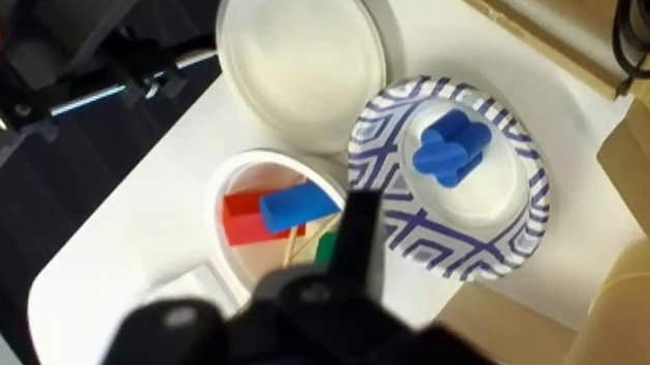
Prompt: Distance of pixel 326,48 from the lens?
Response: Roughly 55.3 cm from the viewpoint.

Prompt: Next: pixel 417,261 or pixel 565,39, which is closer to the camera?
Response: Pixel 565,39.

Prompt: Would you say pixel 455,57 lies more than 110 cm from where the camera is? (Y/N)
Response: N

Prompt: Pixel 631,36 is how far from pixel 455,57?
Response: They're about 14.2 cm apart.

